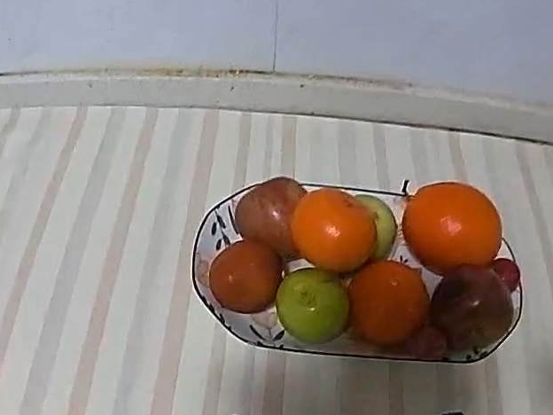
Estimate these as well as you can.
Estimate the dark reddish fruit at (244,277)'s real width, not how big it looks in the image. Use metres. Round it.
0.05 metres

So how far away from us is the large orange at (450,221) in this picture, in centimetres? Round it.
38 centimetres

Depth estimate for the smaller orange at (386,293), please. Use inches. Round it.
15 inches

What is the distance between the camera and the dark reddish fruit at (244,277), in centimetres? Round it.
38 centimetres

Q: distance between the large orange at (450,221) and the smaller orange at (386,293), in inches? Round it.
3 inches

